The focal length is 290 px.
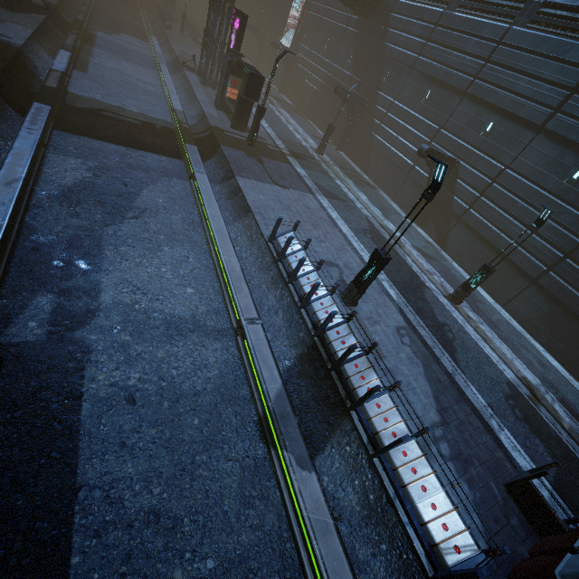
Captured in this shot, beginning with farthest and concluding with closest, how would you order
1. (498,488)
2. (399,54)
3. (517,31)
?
(399,54)
(517,31)
(498,488)

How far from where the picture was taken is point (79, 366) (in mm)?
6957

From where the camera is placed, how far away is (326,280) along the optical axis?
11.9 meters

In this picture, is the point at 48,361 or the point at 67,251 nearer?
the point at 48,361

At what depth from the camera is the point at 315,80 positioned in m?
34.2

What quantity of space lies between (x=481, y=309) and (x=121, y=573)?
18.0 m

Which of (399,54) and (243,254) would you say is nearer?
(243,254)

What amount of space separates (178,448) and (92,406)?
7.01ft

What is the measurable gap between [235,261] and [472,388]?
10.1m

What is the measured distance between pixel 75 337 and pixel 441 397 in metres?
11.1

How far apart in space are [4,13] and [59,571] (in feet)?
98.8

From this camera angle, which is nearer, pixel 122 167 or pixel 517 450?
pixel 517 450

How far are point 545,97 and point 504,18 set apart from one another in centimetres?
673

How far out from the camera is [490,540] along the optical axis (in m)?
6.90

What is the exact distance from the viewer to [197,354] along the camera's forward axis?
333 inches

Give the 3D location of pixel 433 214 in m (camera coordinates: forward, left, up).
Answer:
(21.53, -10.73, 5.55)

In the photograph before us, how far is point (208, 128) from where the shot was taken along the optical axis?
64.2 ft

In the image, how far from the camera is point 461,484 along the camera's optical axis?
767 centimetres

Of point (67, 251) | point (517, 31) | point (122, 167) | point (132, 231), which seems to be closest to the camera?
point (67, 251)

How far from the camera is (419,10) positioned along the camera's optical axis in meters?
22.7

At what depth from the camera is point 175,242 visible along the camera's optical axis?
37.8ft

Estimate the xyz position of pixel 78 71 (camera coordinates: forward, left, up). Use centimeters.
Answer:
(1961, 1431, 1474)

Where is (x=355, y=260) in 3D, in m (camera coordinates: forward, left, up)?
(14.22, -3.22, 1.44)
